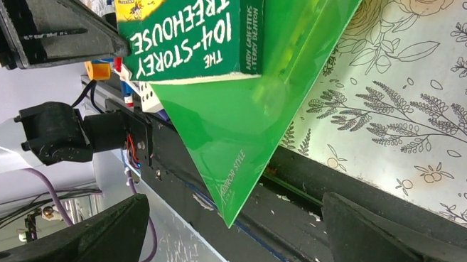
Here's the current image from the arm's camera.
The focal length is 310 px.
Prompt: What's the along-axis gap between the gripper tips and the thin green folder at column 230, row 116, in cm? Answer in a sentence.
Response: Only counting the approach direction, the thin green folder at column 230, row 116 is forward of the fingertip plane by 10.8 cm.

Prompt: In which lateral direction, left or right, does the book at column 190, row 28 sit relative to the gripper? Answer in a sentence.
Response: To line up with the book at column 190, row 28, the gripper must shift left.

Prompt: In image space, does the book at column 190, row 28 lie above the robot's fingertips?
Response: Yep.

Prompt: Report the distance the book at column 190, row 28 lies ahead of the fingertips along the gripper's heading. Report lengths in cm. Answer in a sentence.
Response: Counting only the direction the gripper points, the book at column 190, row 28 is ahead of the jaw tips by 13.8 cm.

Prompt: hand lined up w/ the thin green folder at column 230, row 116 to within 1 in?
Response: Nope

